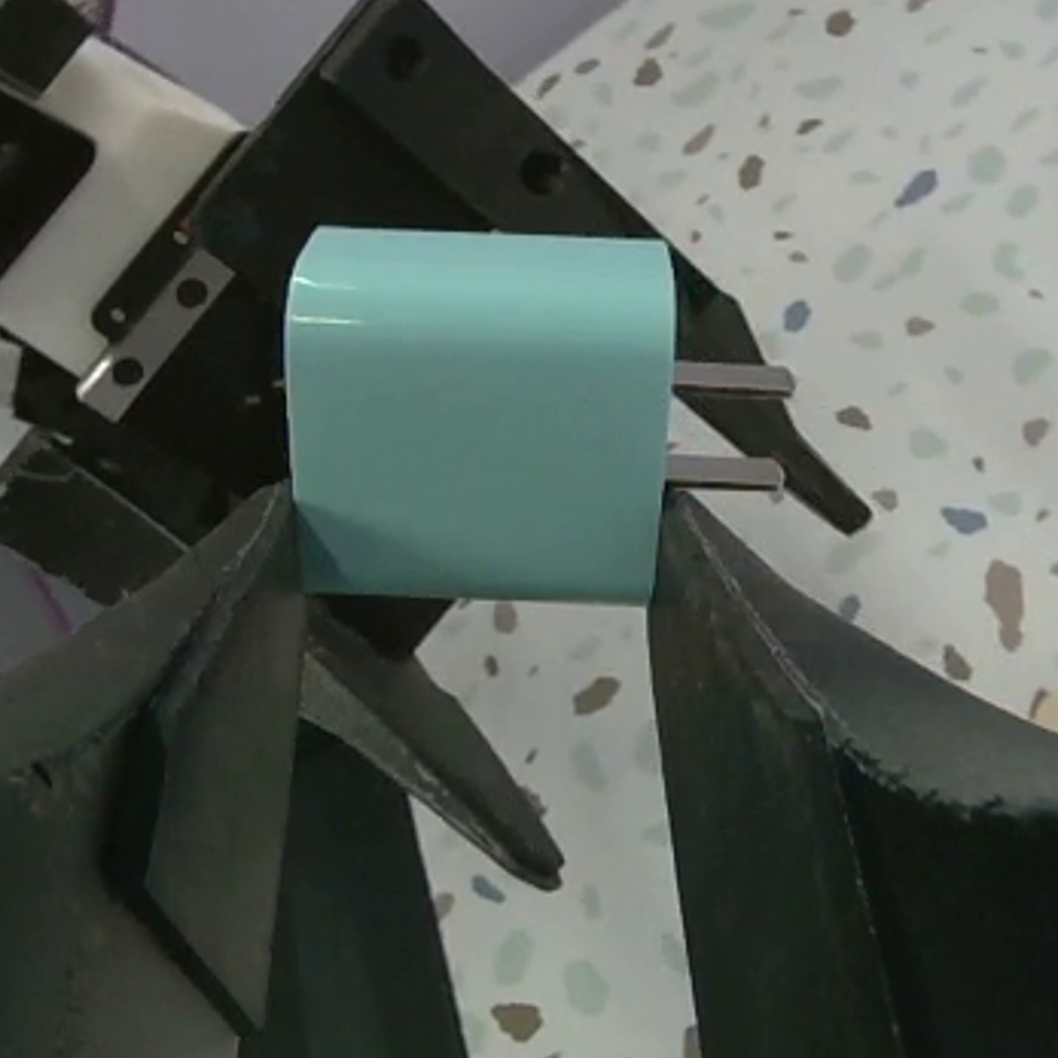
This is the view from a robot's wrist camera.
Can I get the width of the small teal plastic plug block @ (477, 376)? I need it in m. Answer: Roughly 0.040 meters.
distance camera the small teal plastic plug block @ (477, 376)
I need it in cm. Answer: About 12.7 centimeters from the camera.
